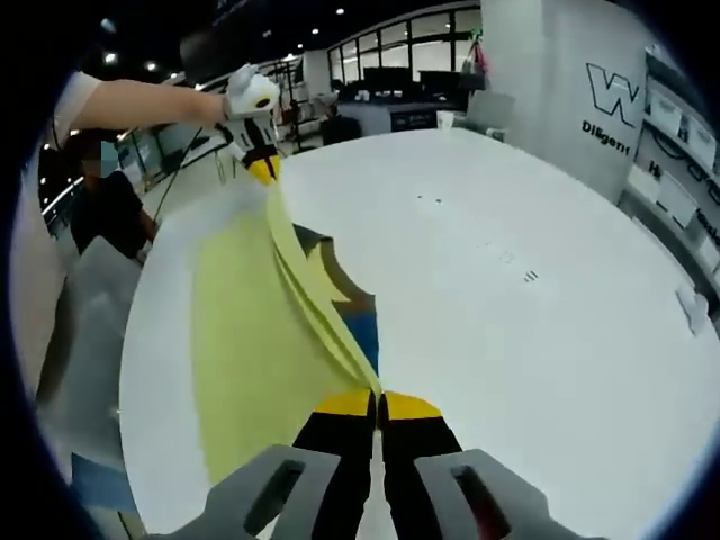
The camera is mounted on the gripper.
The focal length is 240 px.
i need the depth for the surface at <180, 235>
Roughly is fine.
41 centimeters.
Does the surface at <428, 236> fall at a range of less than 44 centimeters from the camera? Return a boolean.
True
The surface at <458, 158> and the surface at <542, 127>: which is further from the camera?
The surface at <542, 127>.
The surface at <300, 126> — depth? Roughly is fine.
342 centimeters.
